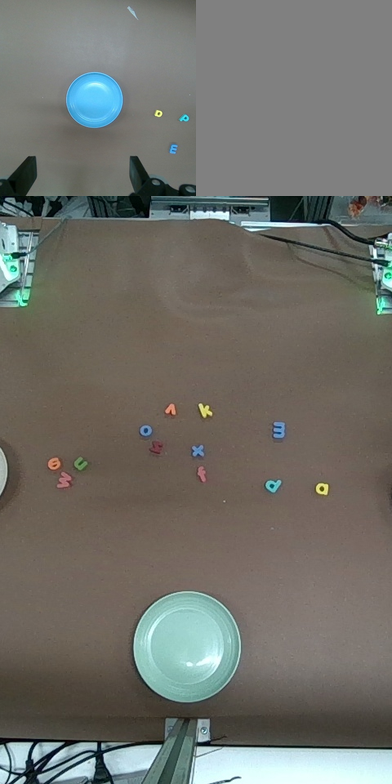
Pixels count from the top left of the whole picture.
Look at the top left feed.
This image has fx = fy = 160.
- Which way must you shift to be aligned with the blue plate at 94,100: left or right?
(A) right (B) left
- A
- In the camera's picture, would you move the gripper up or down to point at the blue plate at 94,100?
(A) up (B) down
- A
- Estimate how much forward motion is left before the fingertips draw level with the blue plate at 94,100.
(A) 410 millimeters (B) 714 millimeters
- A
